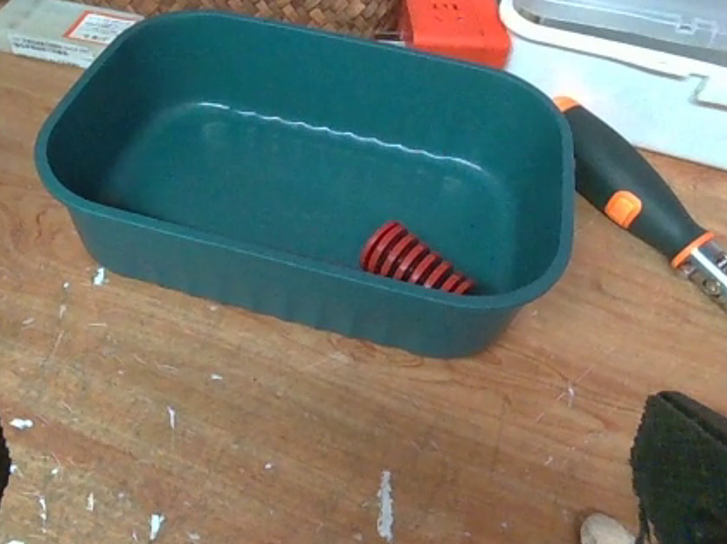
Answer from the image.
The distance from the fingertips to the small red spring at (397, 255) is 8.9 inches.
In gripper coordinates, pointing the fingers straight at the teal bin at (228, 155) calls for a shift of 2.2 inches left and 3.3 inches down.
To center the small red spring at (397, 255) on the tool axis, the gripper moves 1.4 inches right and 3.8 inches down.
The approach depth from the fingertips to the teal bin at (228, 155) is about 11.5 inches.
